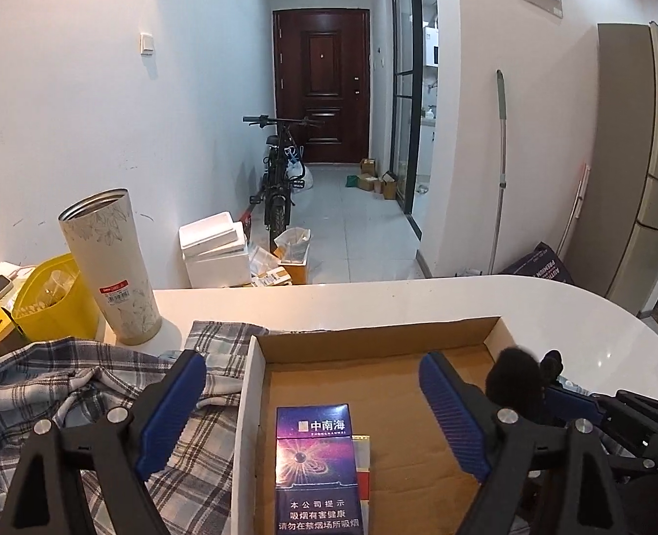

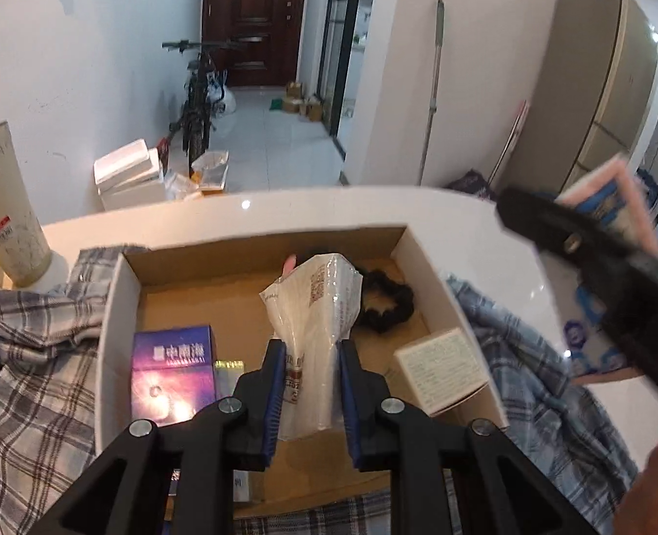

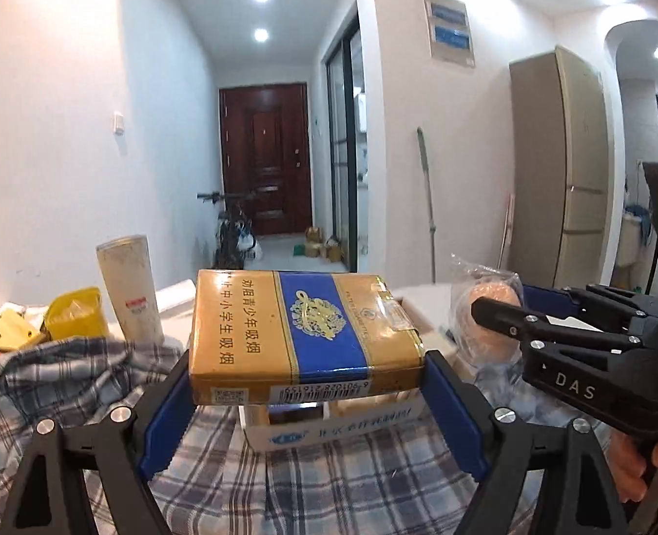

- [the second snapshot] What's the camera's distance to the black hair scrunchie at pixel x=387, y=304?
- 239 millimeters
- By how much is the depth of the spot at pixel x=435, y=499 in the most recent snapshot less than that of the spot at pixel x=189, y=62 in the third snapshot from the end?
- 927 millimeters
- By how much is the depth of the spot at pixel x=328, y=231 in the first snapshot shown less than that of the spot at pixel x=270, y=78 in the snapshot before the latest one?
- 988 millimeters
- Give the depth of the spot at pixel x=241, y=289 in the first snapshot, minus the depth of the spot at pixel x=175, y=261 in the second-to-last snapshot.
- 179 millimeters
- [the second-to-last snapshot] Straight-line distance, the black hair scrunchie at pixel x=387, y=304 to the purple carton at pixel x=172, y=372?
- 167 millimeters
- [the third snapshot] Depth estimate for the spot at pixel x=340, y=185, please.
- 2864 millimeters
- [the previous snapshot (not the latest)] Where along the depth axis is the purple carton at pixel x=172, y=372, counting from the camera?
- 139 millimeters
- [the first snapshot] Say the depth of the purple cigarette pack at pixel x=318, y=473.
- 150 millimeters
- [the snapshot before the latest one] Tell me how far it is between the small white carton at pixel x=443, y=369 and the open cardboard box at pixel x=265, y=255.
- 155 millimeters
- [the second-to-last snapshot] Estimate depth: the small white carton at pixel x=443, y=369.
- 156 millimeters
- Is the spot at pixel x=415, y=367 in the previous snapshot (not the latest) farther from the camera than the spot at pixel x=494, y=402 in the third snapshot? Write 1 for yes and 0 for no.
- 0
